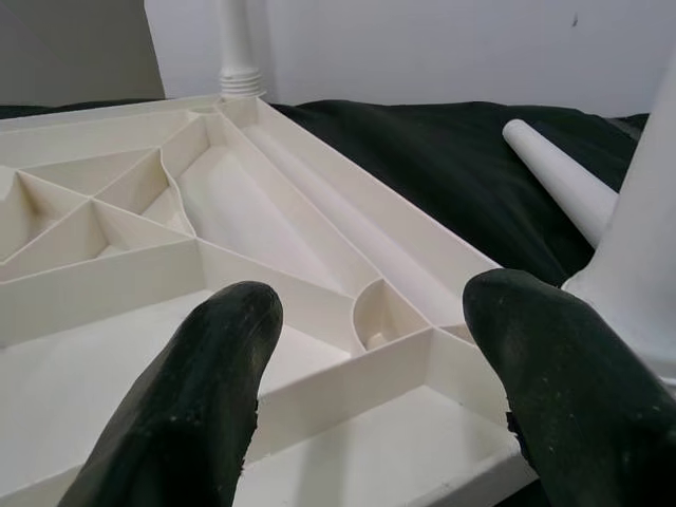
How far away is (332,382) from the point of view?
15.0cm

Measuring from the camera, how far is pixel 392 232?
263 mm

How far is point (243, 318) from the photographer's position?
0.259 ft

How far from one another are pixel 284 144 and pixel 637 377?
1.230 ft

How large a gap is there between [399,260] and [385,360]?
0.10m

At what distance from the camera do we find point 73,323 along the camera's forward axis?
0.669 feet

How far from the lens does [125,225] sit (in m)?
0.25

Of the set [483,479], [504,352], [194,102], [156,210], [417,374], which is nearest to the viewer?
[504,352]

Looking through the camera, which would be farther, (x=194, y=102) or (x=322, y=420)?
(x=194, y=102)

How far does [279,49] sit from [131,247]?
0.39m

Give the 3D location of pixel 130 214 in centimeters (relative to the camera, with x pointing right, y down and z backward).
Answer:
(-11.9, -1.9, -24.5)

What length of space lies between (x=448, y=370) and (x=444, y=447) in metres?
0.03

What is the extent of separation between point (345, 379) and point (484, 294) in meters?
0.08

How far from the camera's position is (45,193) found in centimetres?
27.0

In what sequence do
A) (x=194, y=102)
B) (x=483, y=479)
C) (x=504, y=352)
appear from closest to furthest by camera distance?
(x=504, y=352), (x=483, y=479), (x=194, y=102)

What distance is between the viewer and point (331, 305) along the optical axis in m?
0.19

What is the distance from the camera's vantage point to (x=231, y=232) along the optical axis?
0.28 meters

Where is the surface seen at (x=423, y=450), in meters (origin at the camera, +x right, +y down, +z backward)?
(0.029, 0.071, -0.149)

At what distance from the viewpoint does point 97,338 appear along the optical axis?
0.20 metres

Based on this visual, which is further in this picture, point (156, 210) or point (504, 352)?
point (156, 210)

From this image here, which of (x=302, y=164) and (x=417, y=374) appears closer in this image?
(x=417, y=374)

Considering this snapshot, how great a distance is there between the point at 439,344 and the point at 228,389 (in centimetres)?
11.5

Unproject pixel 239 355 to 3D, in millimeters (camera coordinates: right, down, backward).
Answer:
(-16, 18, -71)
